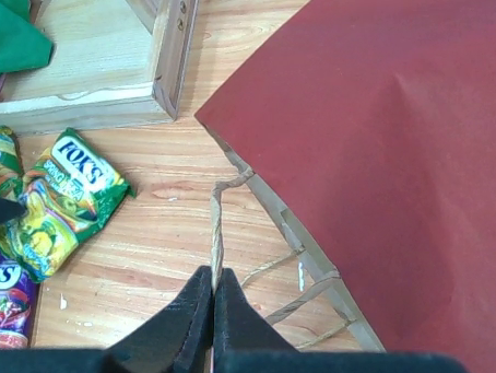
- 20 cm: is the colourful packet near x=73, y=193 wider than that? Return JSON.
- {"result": false}
